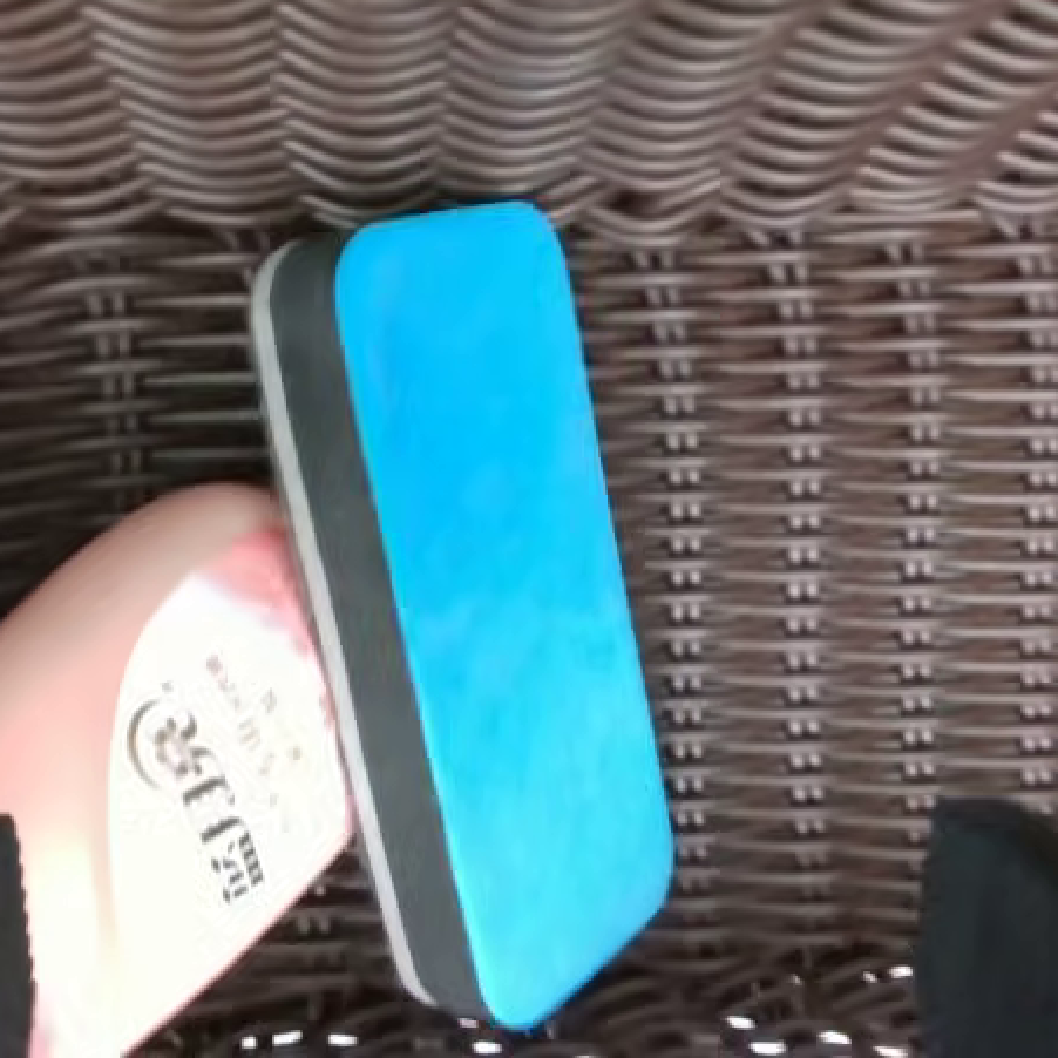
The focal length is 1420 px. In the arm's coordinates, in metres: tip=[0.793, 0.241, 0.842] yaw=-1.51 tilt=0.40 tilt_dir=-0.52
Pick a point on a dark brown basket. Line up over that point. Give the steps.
Dark brown basket: pixel (850, 172)
Going straight down, the gripper lands at: (337, 691)
Offset right in the picture ≈ 0.084 m
Offset up in the picture ≈ 0.073 m
Picture right, in the arm's axes = (cos(yaw), sin(yaw)) = (cos(-1.51), sin(-1.51)) = (0.061, -0.998)
Picture up, in the arm's axes = (-sin(yaw), cos(yaw)) = (0.998, 0.061)
Move = offset right × picture right + offset up × picture up = 0.084 × (0.061, -0.998) + 0.073 × (0.998, 0.061) = (0.078, -0.079) m
New position = tip + move = (0.793, 0.241) + (0.078, -0.079) = (0.871, 0.162) m
Distance to move = √(0.078² + (-0.079)²) = 0.111 m
Lined up already (within 0.02 m)? 0.111 ≥ 0.02, so no
